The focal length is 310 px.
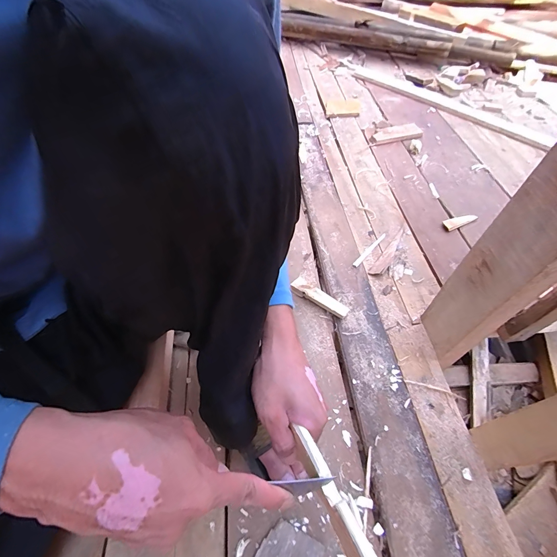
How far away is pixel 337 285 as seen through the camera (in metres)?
0.636

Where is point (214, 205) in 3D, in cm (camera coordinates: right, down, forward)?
(-2.9, -3.3, 13.8)

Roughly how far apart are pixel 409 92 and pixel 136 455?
60.32 inches

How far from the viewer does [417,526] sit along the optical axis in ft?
1.310

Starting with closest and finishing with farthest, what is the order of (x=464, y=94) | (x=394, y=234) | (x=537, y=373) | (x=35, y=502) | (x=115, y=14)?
1. (x=115, y=14)
2. (x=35, y=502)
3. (x=394, y=234)
4. (x=537, y=373)
5. (x=464, y=94)

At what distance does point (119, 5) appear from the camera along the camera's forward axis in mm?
104

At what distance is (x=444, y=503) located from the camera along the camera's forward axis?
41.6cm

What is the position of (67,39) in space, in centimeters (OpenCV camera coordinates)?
(-6.9, -7.8, 10.1)

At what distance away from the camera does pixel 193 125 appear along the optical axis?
0.390 ft

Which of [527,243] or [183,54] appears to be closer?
[183,54]

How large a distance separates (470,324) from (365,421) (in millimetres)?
215

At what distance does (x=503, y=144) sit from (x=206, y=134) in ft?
4.079

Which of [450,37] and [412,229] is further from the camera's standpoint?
[450,37]

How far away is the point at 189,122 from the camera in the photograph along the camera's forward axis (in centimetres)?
11.8

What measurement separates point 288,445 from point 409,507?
25.5cm

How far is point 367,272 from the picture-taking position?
2.172ft

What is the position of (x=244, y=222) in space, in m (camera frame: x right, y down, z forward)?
(-0.016, -0.027, 0.149)

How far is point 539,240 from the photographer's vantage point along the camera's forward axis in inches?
13.13

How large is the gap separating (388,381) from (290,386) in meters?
0.287

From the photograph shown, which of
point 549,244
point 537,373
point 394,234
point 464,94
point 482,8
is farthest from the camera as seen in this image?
point 482,8

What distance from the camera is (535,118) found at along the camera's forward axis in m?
1.150

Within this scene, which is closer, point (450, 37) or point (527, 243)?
point (527, 243)

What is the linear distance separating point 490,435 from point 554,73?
67.25 inches
